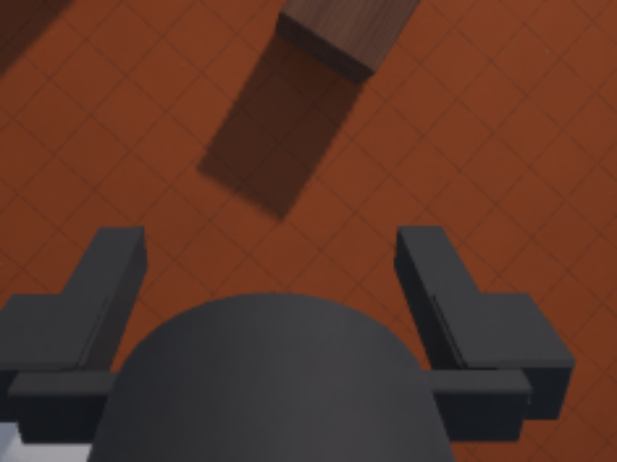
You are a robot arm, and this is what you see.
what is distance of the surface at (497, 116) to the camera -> 0.328m
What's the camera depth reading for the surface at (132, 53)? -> 0.294m
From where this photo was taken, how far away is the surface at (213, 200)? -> 0.314m
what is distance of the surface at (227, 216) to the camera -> 0.316m
